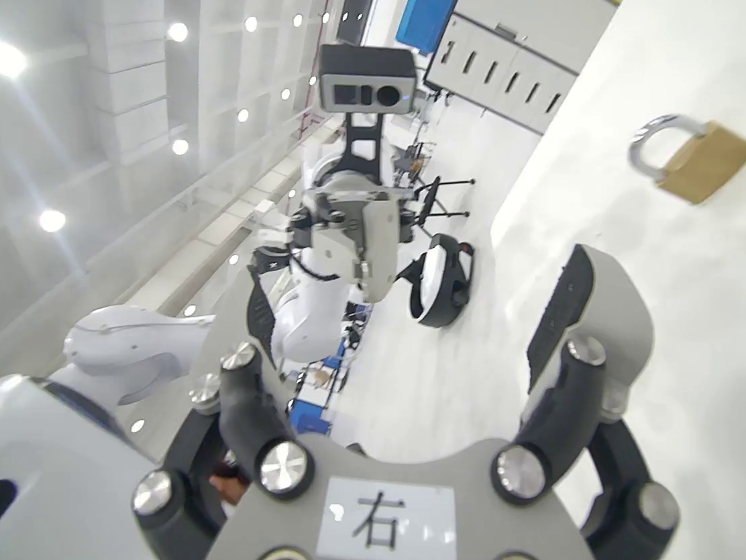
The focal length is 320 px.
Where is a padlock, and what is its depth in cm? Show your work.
Position in the image: (695, 160)
Edge pixels: (666, 192), (707, 122)
Size in the image = sqrt((707 - 666)**2 + (192 - 122)**2) = 81 px
True size ~ 4.2 cm
Depth = focal length * true size / size in the image = 320 * 4.2 / 81 = 16.6 cm
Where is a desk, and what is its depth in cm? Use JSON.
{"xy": [728, 330], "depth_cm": 14.9}
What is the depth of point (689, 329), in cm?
17.0
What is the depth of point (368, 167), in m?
0.291
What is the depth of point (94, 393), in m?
0.379
